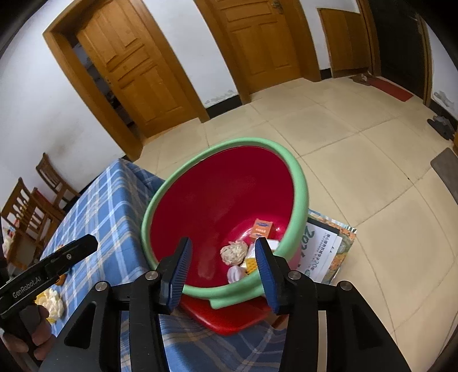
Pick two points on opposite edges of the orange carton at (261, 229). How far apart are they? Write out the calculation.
Actual size ≈ 4.2 cm
Endpoints: (252, 227), (269, 232)
Size in pixels = sqrt((269 - 252)^2 + (232 - 227)^2) = 18 px
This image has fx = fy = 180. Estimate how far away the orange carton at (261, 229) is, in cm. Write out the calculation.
Distance from the camera = focal length * actual size / size in pixels = 180 * 4.2 / 18 = 42.0 cm
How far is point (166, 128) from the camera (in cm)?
187.6
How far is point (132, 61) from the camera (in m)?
1.212
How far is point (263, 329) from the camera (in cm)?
24.5
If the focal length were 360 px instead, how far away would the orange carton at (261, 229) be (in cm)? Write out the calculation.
Distance from the camera = focal length * actual size / size in pixels = 360 * 4.2 / 18 = 84.0 cm
